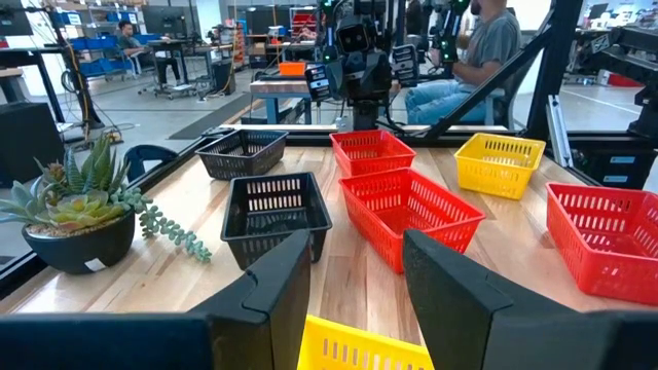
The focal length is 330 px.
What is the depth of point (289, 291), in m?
0.070
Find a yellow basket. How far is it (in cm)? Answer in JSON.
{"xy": [499, 175], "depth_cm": 49.0}
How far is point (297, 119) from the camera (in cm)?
224.3
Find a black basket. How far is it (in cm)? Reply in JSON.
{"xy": [245, 162], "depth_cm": 54.8}
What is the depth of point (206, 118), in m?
3.427
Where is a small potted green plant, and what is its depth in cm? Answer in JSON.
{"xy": [76, 210], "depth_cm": 33.6}
